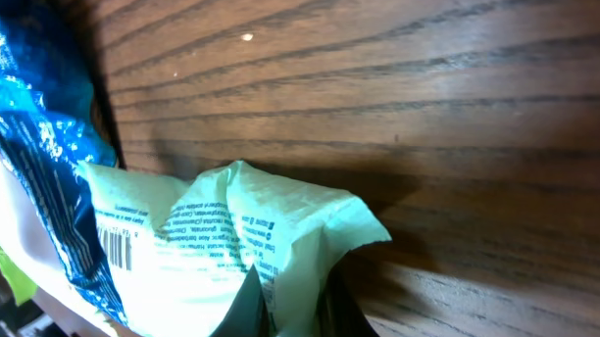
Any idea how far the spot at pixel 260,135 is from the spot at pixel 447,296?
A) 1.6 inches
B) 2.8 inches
B
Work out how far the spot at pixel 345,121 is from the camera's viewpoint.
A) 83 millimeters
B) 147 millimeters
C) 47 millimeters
A
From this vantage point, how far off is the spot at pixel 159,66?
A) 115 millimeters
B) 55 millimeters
A
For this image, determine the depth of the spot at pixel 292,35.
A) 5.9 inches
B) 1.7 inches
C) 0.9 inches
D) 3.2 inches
D
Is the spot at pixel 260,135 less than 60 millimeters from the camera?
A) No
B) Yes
A
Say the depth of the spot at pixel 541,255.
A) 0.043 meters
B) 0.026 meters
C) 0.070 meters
C
